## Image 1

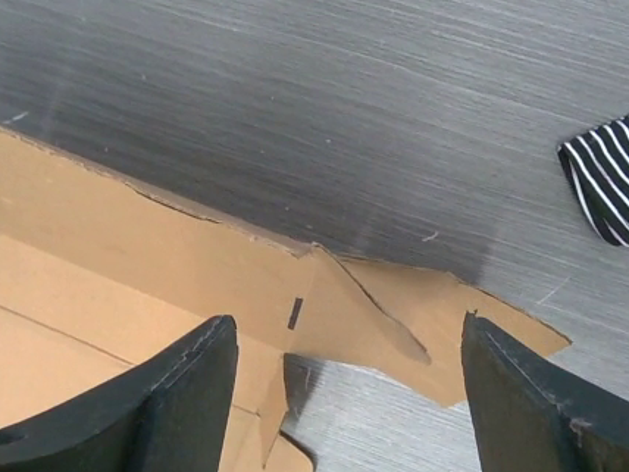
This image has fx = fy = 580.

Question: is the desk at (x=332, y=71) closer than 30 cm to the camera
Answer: nope

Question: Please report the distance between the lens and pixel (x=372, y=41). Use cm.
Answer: about 42 cm

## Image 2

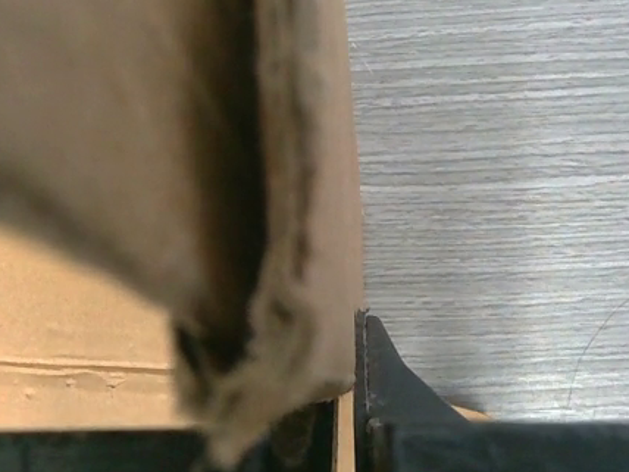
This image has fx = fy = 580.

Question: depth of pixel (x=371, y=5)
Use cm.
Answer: about 22 cm

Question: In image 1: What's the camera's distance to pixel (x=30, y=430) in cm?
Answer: about 8 cm

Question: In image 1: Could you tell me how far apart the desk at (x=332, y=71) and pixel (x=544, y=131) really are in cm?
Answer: about 16 cm

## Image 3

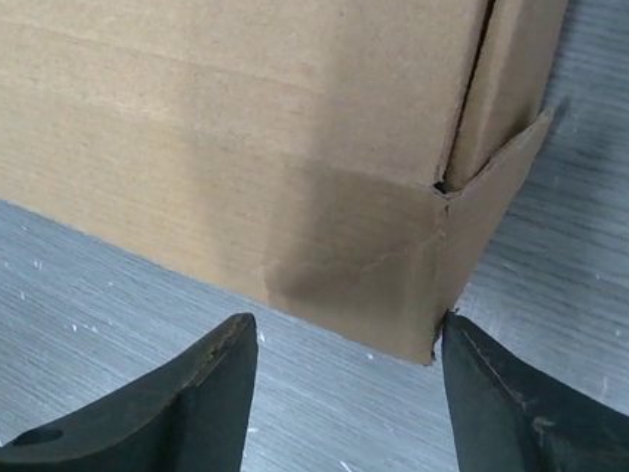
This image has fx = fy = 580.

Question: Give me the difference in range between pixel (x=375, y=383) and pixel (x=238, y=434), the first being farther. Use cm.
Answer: about 7 cm

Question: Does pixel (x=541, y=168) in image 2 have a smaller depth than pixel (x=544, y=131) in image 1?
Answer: yep

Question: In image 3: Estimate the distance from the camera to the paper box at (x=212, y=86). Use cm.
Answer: about 13 cm

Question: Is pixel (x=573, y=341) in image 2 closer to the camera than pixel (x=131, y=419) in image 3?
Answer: nope

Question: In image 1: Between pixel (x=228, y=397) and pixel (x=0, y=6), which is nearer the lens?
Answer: pixel (x=228, y=397)

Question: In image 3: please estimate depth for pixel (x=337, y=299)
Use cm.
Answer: about 13 cm

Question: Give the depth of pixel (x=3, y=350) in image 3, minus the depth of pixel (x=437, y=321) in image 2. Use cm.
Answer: 10 cm

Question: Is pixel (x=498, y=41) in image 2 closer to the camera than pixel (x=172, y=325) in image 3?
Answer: yep

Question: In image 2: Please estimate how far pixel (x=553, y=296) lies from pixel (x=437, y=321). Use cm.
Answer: about 4 cm

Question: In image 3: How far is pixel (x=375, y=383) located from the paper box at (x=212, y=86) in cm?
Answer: about 12 cm

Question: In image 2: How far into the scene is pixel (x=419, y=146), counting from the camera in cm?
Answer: about 21 cm

